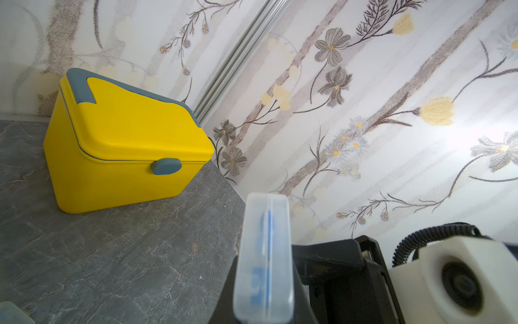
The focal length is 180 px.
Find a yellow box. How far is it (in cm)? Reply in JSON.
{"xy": [128, 146], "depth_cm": 23.6}
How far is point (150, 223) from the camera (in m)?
0.342
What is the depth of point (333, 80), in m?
0.540
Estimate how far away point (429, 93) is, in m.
0.470
